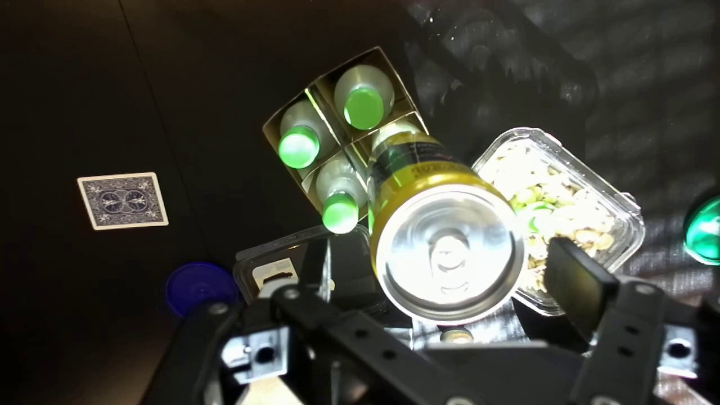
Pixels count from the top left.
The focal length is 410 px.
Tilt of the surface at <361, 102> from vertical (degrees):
72 deg
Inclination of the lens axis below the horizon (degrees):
70 deg
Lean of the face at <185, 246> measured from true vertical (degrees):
90 deg
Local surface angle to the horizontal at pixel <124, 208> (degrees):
0 deg
